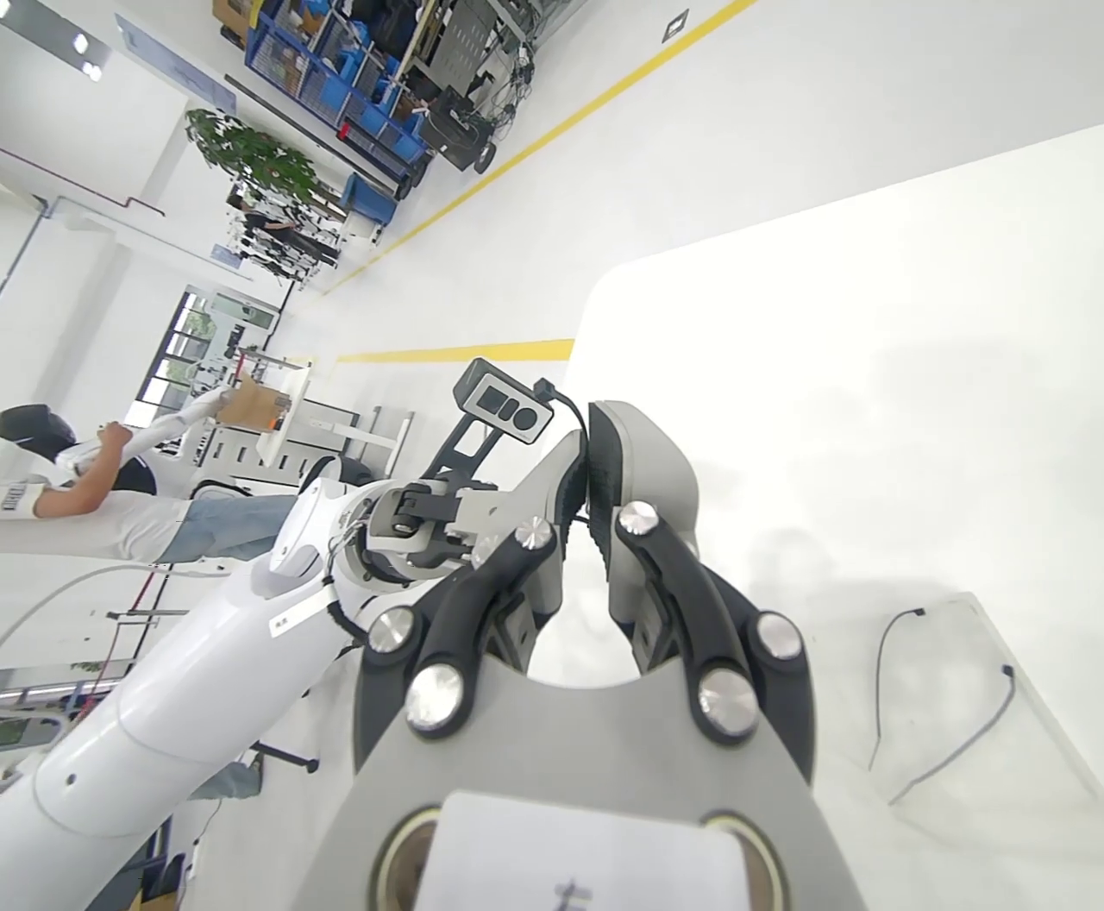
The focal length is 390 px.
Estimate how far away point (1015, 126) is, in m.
0.858
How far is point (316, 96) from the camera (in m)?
3.831
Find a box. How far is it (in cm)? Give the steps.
Pixel: (254, 406)
Edge pixels: (242, 428), (268, 387)
Span in the image = sqrt((268 - 242)^2 + (428 - 387)^2) = 49 px
Real span ≈ 26.6 cm
Depth = focal length * real span / span in the image = 390 * 26.6 / 49 = 211.7 cm
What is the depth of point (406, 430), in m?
2.599
